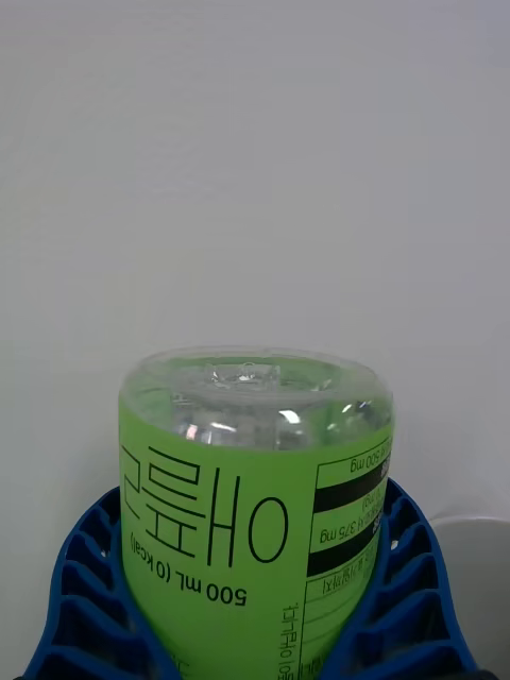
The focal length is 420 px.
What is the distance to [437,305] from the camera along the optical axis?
288mm

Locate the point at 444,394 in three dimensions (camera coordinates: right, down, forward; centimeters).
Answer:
(14.0, 3.9, 30.5)

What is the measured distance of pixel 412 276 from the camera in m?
0.274

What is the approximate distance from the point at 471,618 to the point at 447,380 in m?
0.217

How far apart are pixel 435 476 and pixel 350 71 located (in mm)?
279

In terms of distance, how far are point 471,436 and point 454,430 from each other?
0.067 feet

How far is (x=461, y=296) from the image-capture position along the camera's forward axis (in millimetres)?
295

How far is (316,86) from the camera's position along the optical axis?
0.756 ft

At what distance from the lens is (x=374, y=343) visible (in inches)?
10.62

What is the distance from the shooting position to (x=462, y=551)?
1.114ft

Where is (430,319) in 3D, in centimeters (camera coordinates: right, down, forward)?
(12.3, -1.6, 28.8)

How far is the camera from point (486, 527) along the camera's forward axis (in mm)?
338

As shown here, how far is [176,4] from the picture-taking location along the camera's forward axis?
0.200m

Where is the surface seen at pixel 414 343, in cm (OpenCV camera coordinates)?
(11.1, 0.1, 28.6)

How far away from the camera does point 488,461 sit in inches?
13.18
